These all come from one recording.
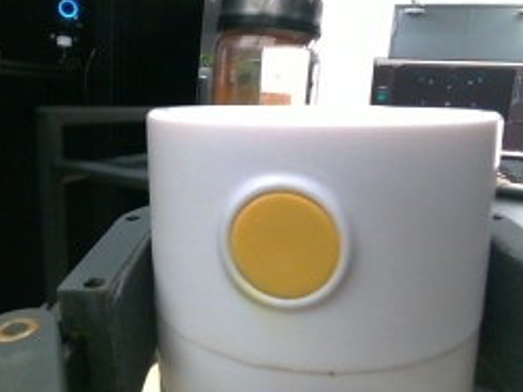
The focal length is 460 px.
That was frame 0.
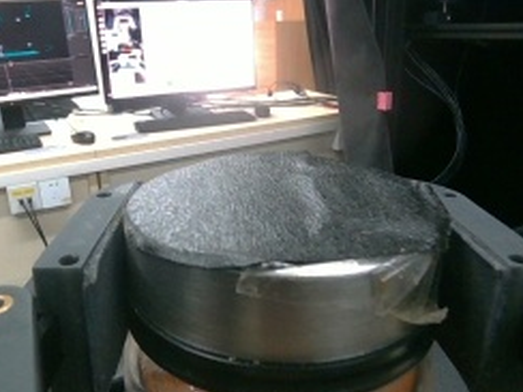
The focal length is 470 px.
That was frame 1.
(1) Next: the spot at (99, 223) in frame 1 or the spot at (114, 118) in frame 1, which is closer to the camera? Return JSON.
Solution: {"result": "spot at (99, 223) in frame 1"}
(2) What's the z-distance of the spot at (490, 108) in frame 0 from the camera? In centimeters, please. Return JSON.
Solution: {"result_cm": 169}
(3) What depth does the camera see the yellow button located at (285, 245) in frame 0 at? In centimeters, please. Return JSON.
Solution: {"result_cm": 6}
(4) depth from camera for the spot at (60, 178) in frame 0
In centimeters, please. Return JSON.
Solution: {"result_cm": 30}
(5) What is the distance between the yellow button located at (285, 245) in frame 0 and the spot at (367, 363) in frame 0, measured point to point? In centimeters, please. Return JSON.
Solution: {"result_cm": 2}
